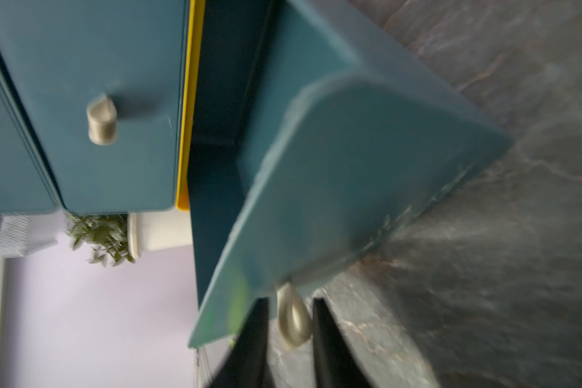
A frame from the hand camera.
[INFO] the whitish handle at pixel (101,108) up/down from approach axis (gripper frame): 0.072 meters up
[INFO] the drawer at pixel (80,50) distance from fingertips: 0.146 meters
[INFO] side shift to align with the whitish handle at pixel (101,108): 0.097 meters to the left
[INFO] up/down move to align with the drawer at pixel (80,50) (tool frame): 0.096 meters up
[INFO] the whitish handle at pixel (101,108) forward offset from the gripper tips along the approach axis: 0.054 meters
